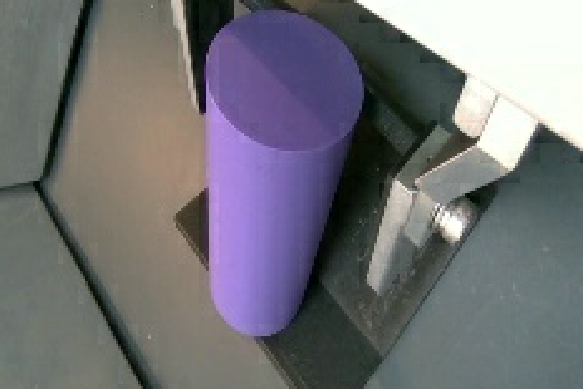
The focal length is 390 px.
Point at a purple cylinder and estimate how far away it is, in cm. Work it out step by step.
Position in the image: (285, 94)
Endpoints: (209, 173), (337, 173)
Size in pixels = 337 − 209 = 128 px
Actual size ≈ 4.2 cm
Depth = focal length × actual size ÷ size in pixels = 390 × 4.2 ÷ 128 = 12.8 cm
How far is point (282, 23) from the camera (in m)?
0.13
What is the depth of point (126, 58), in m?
0.29
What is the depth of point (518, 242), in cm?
16.3
